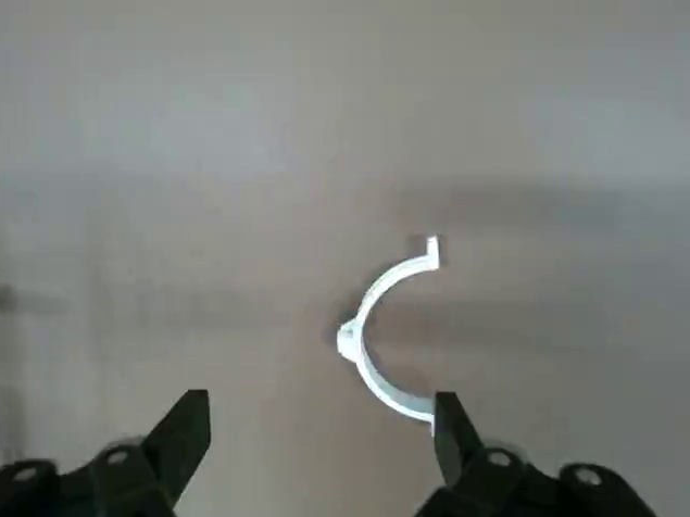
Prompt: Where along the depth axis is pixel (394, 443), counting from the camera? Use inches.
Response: The depth is 13.1 inches.

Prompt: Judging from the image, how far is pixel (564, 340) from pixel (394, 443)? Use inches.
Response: Roughly 6.0 inches.

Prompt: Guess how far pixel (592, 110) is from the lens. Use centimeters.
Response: Close to 27.6 centimeters.

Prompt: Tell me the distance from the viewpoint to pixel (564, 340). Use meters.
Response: Depth: 0.306 meters.

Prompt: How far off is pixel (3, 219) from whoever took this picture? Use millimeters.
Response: Depth: 324 millimeters.

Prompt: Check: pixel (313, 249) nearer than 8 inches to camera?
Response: no

